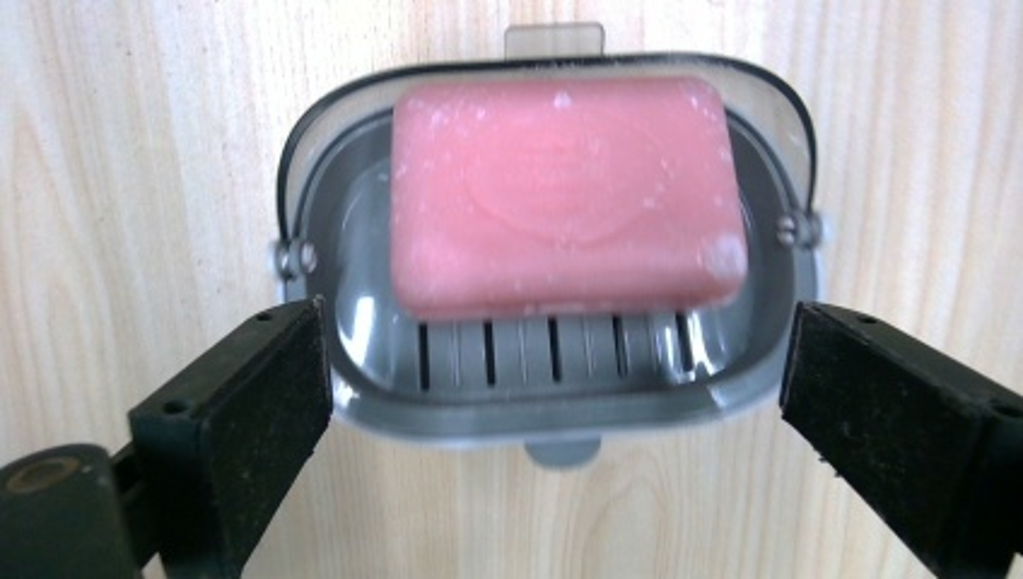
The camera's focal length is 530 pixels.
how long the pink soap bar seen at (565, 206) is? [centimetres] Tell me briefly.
around 7.5cm
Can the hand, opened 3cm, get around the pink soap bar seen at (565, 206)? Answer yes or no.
no
